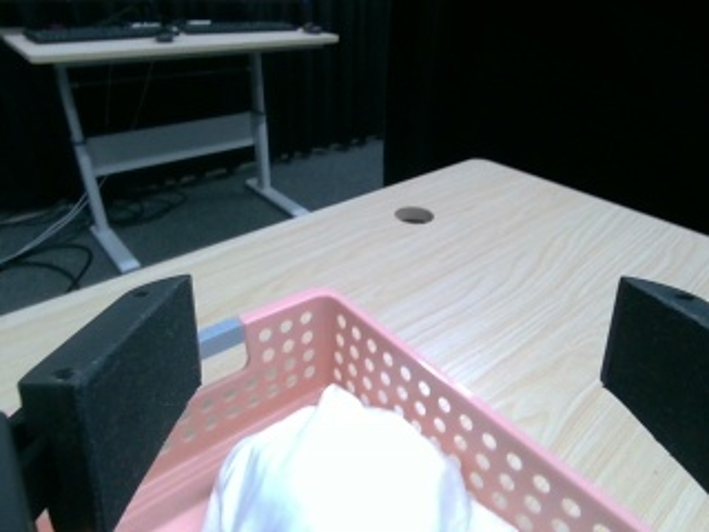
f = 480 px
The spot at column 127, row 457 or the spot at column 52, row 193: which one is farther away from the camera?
the spot at column 52, row 193
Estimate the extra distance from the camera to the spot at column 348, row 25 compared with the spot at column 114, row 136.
about 2.4 ft
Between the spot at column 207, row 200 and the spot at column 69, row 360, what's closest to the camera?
the spot at column 69, row 360
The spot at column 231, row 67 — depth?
about 7.1 ft
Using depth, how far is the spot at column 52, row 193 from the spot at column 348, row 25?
about 5.6 ft
